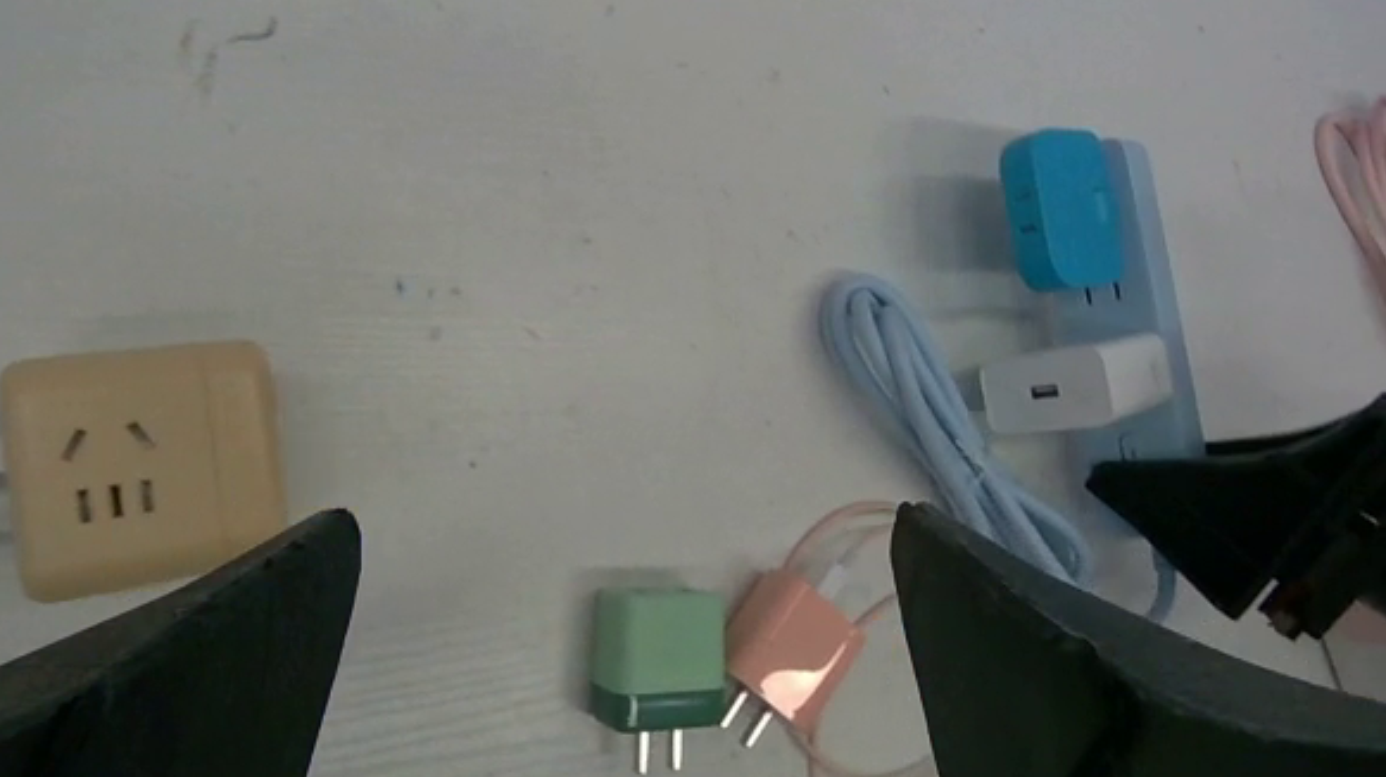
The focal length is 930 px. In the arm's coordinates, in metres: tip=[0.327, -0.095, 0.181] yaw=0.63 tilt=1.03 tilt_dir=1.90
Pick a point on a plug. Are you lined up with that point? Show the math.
Plug: pixel (659, 652)
Where the gripper would land, going straight down: (415, 494)
Gap right in the image ≈ 0.078 m
Gap up in the image ≈ -0.053 m
Image right, in the arm's axes = (cos(yaw), sin(yaw)) = (cos(0.63), sin(0.63)) = (0.808, 0.589)
Image up, in the arm's axes = (-sin(yaw), cos(yaw)) = (-0.589, 0.808)
Move = gap right × image right + gap up × image up = 0.078 × (0.808, 0.589) + (-0.053) × (-0.589, 0.808) = (0.094, 0.003) m
Goal = tip + move = (0.327, -0.095) + (0.094, 0.003) = (0.421, -0.092) m
Length of the move = √(0.094² + 0.003²) = 0.094 m
Lined up (within 0.02 m)? 0.094 ≥ 0.02, so no
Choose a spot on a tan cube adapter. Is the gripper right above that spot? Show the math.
Tan cube adapter: pixel (143, 462)
Where the gripper would land, going straight down: (415, 494)
Gap right in the image ≈ -0.074 m
Gap up in the image ≈ 0.009 m
Image right, in the arm's axes = (cos(yaw), sin(yaw)) = (cos(0.63), sin(0.63)) = (0.808, 0.589)
Image up, in the arm's axes = (-sin(yaw), cos(yaw)) = (-0.589, 0.808)
Move = gap right × image right + gap up × image up = -0.074 × (0.808, 0.589) + 0.009 × (-0.589, 0.808) = (-0.065, -0.036) m
Goal = tip + move = (0.327, -0.095) + (-0.065, -0.036) = (0.262, -0.131) m
Length of the move = √((-0.065)² + (-0.036)²) = 0.074 m
Lined up (within 0.02 m)? 0.074 ≥ 0.02, so no
